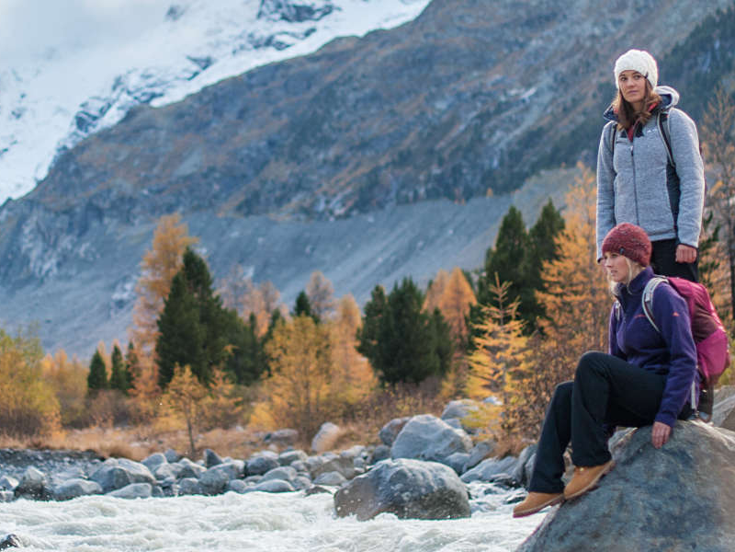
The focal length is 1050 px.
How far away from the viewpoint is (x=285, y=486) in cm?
1845

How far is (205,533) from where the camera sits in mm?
12856

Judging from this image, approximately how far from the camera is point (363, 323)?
52.3 meters

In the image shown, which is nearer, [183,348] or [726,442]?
[726,442]

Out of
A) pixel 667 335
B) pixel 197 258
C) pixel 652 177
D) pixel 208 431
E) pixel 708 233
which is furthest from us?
pixel 197 258

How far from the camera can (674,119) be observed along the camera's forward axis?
6.85 m

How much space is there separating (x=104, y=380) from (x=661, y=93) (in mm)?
47951

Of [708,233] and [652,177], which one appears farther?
[708,233]

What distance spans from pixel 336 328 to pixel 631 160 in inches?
1488

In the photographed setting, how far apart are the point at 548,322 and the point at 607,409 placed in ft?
75.6

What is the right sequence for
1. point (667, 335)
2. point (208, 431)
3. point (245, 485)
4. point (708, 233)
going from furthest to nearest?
point (208, 431)
point (708, 233)
point (245, 485)
point (667, 335)

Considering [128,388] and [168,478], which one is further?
[128,388]

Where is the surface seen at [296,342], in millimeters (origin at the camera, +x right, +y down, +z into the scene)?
(-2367, 2179, 34419)

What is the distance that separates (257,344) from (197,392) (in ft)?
63.6

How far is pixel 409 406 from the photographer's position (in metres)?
32.7

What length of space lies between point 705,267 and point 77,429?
27385 millimetres

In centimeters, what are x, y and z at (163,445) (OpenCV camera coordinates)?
(-607, 505, 3092)

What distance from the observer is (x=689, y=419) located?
6176mm

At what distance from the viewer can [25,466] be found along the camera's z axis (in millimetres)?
25839

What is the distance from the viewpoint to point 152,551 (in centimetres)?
1158

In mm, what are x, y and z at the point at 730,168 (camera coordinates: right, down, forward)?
(8467, -2520, 25950)

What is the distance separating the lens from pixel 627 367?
571cm

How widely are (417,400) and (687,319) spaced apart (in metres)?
28.1
